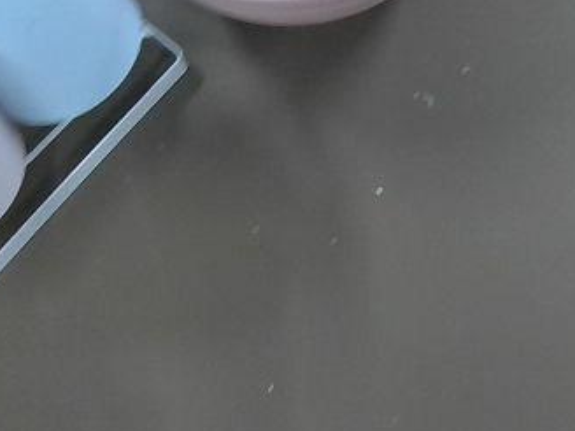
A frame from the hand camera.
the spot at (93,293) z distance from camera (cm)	40.5
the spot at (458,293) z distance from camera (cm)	38.9
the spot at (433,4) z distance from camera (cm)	42.1
